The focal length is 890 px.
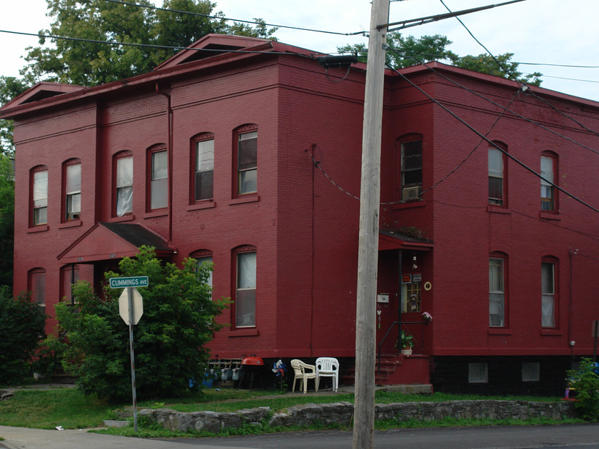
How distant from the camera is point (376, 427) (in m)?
18.6

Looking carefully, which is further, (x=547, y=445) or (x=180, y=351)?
(x=180, y=351)

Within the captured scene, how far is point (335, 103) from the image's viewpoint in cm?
2384

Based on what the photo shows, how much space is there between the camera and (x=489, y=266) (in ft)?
82.7

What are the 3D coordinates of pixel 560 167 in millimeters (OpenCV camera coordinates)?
(7922, -1737, 27118)

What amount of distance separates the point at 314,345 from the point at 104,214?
867cm

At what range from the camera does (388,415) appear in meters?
19.1

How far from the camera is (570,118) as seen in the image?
90.2 feet

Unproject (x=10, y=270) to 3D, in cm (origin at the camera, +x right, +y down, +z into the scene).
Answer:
(-1041, 167, 3213)

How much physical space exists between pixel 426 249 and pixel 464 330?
102 inches

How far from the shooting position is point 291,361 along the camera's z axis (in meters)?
22.1

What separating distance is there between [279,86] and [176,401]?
327 inches

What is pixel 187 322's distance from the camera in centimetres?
1998

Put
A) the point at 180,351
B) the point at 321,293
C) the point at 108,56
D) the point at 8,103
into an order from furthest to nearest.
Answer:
the point at 108,56 → the point at 8,103 → the point at 321,293 → the point at 180,351

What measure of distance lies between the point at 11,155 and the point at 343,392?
85.0 ft

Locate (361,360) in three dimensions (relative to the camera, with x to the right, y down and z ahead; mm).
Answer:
(879, 1929, 12637)

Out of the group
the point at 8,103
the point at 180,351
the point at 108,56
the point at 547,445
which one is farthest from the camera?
the point at 108,56

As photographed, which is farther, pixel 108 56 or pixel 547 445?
pixel 108 56

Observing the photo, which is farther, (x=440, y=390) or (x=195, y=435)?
(x=440, y=390)

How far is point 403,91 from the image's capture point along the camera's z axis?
24807 millimetres

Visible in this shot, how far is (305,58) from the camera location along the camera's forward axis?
2312 cm

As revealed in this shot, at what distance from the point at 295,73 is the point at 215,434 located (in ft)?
32.7

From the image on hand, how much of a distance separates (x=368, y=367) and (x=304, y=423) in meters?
5.82
